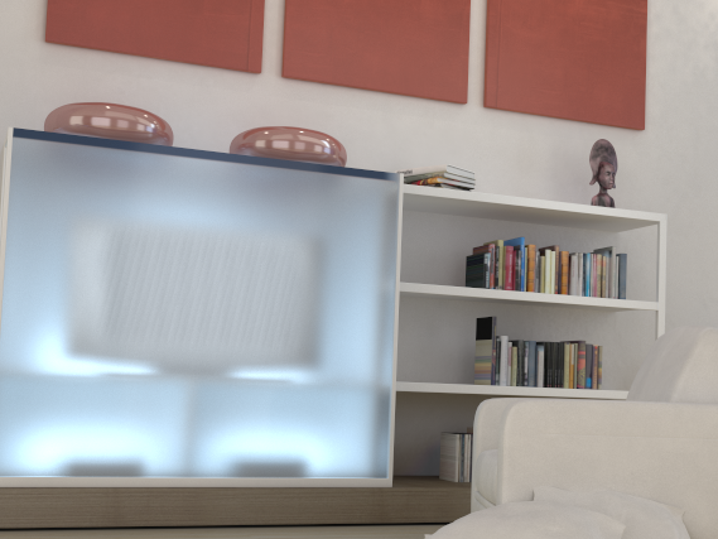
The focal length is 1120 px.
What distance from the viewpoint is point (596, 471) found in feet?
11.6

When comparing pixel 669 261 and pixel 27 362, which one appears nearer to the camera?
pixel 27 362

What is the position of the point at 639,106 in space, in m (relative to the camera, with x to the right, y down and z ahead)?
(1.58, -0.92, 6.27)

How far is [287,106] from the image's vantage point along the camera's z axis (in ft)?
18.3

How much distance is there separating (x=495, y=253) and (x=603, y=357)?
108cm

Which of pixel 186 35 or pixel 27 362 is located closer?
pixel 27 362

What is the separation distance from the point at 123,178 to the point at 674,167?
10.8 feet

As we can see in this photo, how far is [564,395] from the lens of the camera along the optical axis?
5.47m

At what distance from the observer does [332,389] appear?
15.8 ft

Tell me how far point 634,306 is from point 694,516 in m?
2.24

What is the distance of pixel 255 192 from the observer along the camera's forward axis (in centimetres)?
479

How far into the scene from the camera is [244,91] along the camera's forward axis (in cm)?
552

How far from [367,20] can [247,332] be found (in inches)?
75.0

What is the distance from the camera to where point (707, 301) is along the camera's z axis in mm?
6371

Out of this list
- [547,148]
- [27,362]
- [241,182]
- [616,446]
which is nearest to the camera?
[616,446]

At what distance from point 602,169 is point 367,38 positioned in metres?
1.40

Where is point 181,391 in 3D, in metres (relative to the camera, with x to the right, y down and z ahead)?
(-0.73, 0.50, 4.60)

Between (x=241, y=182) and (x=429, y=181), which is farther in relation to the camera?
(x=429, y=181)

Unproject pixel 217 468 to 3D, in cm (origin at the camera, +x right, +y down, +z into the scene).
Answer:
(-58, 82, 463)

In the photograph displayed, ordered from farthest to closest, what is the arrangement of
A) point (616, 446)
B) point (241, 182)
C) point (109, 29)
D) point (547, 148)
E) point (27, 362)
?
1. point (547, 148)
2. point (109, 29)
3. point (241, 182)
4. point (27, 362)
5. point (616, 446)

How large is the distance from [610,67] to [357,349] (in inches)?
96.2

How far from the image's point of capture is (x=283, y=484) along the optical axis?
4712 mm

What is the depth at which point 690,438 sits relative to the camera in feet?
11.7
